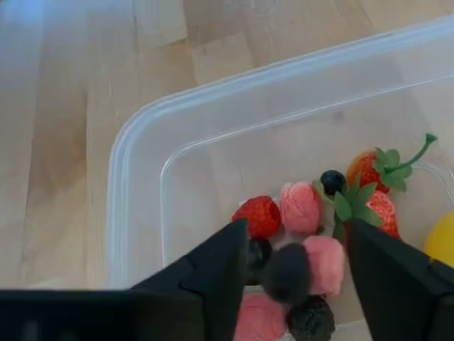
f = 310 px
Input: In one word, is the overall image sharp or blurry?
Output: Blurry
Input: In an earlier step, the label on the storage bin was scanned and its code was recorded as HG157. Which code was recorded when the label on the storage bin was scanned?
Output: The recorded code was HG157.
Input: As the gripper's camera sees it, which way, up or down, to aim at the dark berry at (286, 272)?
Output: down
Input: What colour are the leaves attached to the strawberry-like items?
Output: Green
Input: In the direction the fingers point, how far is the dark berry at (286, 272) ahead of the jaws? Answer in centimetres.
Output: 2.4
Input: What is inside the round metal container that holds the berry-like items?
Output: The container is clear plastic and rectangular, not round metal.
